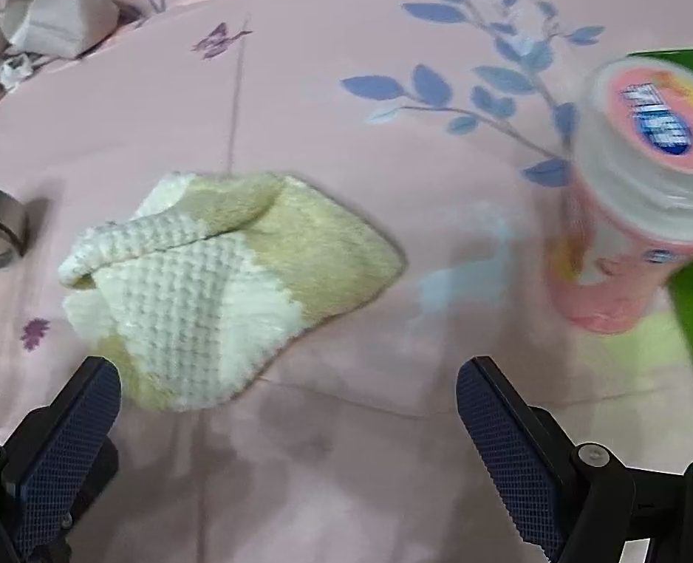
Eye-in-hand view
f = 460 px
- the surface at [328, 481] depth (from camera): 0.172 meters
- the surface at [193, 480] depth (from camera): 0.179 meters
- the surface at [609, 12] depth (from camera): 0.276 meters
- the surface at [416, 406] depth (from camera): 0.181 meters
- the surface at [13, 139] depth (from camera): 0.338 meters
